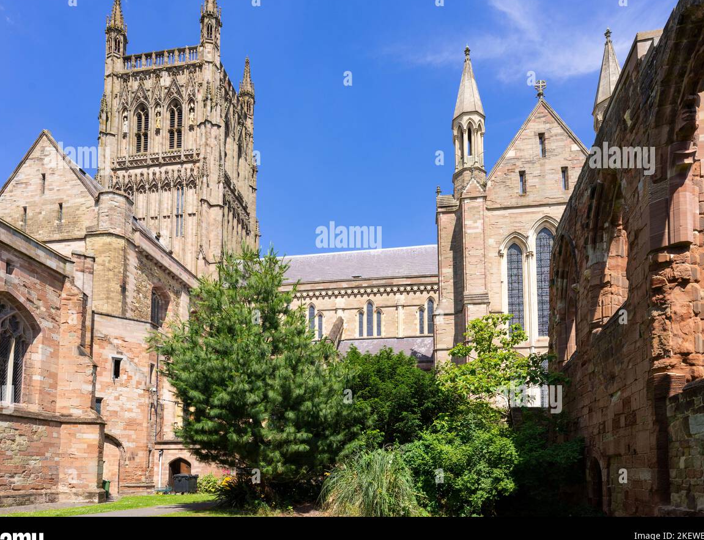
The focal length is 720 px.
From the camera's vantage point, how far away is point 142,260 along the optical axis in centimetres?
3645

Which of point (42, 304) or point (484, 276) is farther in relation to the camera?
point (484, 276)

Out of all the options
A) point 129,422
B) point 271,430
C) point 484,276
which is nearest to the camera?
point 271,430

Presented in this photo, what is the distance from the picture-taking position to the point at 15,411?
21.3m

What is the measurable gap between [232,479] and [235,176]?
48.6 meters

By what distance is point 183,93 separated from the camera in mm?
64851

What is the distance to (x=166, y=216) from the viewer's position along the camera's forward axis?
62.2 meters

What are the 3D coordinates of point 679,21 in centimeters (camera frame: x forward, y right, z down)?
(1030, 465, -353)

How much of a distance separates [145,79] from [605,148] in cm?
5872

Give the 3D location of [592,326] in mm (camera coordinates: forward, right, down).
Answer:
(15609, 5165, 1222)

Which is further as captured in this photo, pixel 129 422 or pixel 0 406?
pixel 129 422

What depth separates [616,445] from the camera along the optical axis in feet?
42.9

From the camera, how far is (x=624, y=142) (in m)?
13.2

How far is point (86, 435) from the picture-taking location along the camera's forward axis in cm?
2374

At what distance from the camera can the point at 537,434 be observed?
1756cm

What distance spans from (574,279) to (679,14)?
9644 millimetres

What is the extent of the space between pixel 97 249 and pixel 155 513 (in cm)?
1866

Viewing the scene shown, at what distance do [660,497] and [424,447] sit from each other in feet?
26.8

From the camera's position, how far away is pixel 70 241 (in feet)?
113

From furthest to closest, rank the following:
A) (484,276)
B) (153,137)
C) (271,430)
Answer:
1. (153,137)
2. (484,276)
3. (271,430)

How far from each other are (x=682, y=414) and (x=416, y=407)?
12539 millimetres

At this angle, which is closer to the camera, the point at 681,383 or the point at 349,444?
the point at 681,383

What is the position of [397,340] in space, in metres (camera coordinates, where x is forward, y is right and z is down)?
(51.67, 3.22, 5.05)
